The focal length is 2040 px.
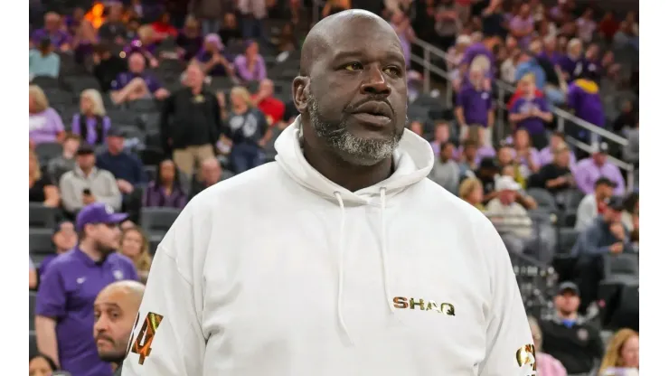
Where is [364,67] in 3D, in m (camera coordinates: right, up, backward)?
(0.06, 0.25, -4.31)

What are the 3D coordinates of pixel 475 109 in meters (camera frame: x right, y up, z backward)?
(1.41, 0.78, -20.34)

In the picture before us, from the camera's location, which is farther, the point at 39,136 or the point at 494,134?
the point at 494,134

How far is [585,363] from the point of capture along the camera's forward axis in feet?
45.4

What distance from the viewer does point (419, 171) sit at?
4.52 metres

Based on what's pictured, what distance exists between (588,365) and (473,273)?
9672 mm

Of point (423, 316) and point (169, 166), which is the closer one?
point (423, 316)

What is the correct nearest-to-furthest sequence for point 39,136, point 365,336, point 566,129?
point 365,336
point 39,136
point 566,129

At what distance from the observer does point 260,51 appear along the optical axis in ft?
73.9

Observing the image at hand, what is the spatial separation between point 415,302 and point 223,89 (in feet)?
52.1

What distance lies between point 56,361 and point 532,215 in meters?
6.60

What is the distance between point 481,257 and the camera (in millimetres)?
4375

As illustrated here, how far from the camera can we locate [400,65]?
4.36 m

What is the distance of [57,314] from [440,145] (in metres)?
7.62

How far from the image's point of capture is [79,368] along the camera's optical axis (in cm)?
1135

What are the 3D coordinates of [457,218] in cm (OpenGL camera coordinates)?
(27, -7, -448)

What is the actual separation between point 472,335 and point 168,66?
16.8 metres

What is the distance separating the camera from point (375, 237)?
4348mm

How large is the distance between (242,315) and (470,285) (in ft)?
1.65

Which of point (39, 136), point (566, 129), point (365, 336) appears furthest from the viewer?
point (566, 129)

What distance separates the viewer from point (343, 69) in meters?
4.33

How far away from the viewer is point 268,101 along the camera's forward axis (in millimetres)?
19312
